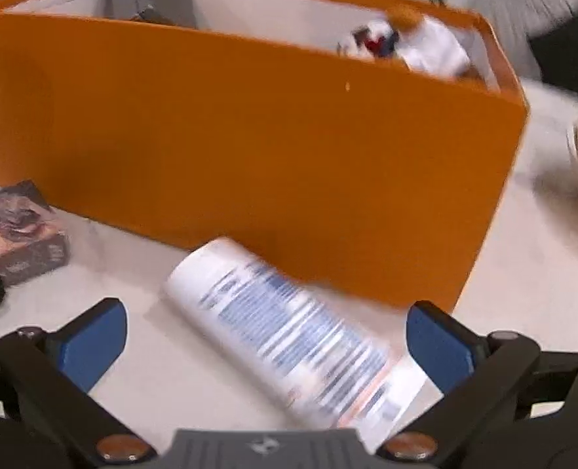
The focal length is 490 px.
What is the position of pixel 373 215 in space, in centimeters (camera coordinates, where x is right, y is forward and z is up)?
(3.6, 21.0, 0.8)

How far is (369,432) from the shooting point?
0.17 metres

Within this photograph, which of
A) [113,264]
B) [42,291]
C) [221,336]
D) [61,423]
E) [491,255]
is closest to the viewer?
[61,423]

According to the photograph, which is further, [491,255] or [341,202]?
[491,255]

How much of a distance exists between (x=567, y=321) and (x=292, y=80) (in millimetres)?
197

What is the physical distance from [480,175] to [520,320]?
0.323 ft

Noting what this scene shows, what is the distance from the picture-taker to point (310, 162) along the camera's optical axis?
0.668 ft

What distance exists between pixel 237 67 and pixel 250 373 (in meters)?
0.12

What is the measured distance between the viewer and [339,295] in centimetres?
24.1

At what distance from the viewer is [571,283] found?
0.874ft

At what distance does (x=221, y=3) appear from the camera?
37.6 centimetres

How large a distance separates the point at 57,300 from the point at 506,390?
0.20 meters

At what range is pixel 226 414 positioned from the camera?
7.18 inches

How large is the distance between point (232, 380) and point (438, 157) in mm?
122

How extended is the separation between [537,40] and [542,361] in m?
0.93

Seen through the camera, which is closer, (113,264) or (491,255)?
(113,264)

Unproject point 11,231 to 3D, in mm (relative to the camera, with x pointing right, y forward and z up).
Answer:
(-136, 215, -1)

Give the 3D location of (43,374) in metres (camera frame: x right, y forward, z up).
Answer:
(-0.042, 0.075, -0.025)

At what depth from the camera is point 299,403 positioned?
0.18m

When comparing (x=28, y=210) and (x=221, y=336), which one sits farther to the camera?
(x=28, y=210)

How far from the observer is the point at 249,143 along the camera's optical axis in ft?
0.68

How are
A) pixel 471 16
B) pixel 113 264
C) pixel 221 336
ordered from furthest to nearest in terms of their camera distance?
1. pixel 471 16
2. pixel 113 264
3. pixel 221 336

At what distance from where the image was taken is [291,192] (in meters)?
0.21
